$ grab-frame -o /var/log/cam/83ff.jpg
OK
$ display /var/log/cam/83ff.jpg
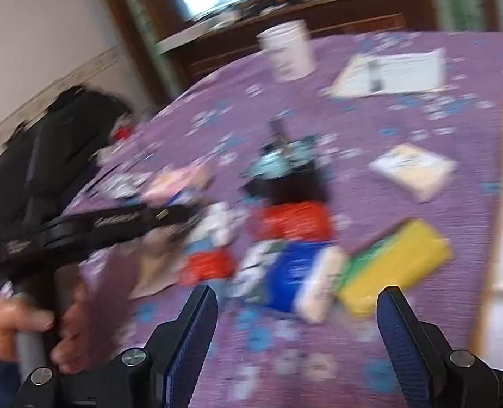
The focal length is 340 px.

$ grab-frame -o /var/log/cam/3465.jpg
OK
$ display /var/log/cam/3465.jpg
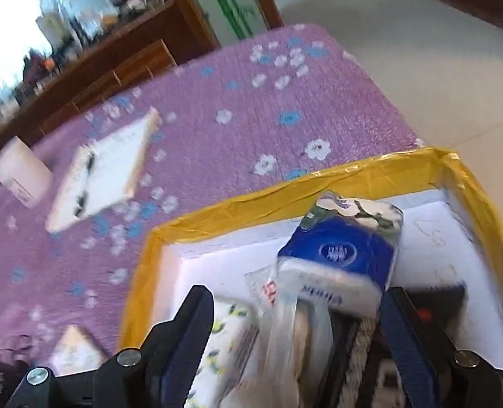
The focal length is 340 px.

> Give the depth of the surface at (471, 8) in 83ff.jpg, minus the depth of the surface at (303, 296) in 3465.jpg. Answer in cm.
79.5 centimeters
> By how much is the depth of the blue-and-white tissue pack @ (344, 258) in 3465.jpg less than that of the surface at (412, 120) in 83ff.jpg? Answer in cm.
20.6 centimeters
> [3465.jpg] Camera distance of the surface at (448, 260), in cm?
Approx. 16.8 centimeters
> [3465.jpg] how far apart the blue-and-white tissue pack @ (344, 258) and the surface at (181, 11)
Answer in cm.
Approx. 109.2 centimeters
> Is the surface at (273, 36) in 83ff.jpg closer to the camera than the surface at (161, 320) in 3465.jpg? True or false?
False
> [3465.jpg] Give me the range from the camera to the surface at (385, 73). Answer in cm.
Approx. 163.9 centimeters
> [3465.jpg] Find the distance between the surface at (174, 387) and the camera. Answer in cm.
Approx. 7.4 centimeters
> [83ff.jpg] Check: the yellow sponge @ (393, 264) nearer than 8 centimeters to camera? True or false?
False
